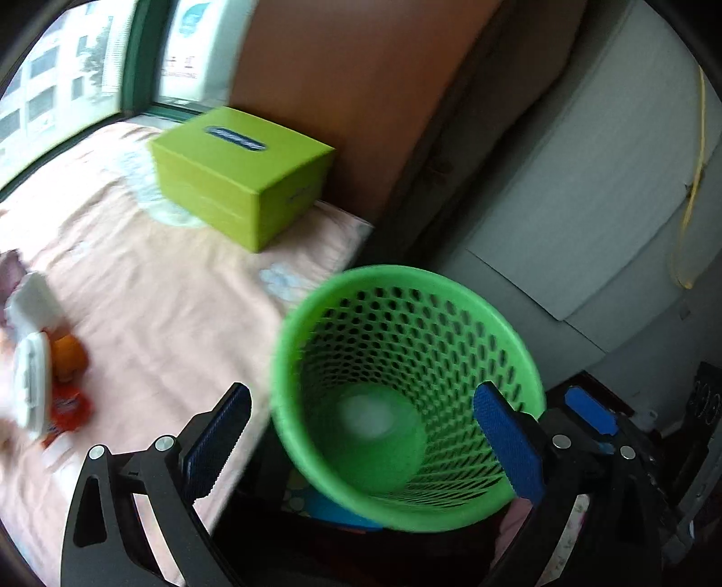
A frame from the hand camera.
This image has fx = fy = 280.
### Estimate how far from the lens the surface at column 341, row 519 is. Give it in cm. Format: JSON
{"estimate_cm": 32.4}

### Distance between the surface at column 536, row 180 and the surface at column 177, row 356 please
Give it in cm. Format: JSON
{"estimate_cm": 65.3}

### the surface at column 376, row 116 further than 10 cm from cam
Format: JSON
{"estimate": true}

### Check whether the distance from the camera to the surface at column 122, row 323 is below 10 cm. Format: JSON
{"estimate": false}

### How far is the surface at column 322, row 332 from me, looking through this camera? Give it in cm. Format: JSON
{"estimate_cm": 29.3}

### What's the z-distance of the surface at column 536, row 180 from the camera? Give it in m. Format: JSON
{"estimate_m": 0.445}

